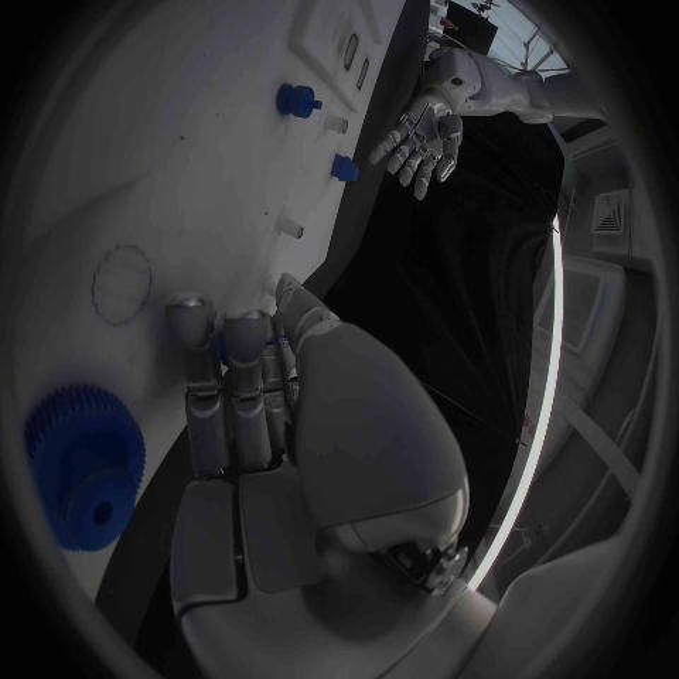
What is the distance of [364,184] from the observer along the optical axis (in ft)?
1.038

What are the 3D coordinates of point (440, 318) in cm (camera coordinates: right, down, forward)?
(41.8, -6.4, 67.9)

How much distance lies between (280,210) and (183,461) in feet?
0.550

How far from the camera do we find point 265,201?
0.098 meters

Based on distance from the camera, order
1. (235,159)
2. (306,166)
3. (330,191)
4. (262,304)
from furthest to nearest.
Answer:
1. (330,191)
2. (262,304)
3. (306,166)
4. (235,159)

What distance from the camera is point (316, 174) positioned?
5.45 inches

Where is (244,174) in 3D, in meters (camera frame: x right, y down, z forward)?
(-0.044, -0.064, 0.073)

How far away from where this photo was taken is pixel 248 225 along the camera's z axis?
9.4 centimetres

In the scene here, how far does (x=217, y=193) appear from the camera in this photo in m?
0.064

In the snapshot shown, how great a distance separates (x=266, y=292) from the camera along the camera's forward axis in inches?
5.63

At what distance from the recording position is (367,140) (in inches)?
8.33

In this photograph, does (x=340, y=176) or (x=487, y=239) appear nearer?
(x=340, y=176)

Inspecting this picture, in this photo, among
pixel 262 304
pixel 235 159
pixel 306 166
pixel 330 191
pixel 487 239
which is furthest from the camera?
pixel 487 239

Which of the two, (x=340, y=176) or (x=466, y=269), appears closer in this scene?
(x=340, y=176)

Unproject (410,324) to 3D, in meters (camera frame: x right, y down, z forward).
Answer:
(0.299, -0.046, 0.706)

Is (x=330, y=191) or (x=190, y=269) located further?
(x=330, y=191)

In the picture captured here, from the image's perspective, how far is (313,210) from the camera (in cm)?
16.7

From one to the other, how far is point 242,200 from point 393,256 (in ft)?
2.281

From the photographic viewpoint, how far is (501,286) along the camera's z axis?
24.66 inches

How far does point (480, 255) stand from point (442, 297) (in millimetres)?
249

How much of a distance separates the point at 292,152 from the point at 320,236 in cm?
12.5

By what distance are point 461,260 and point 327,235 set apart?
0.679 m

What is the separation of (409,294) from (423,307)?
0.069 metres
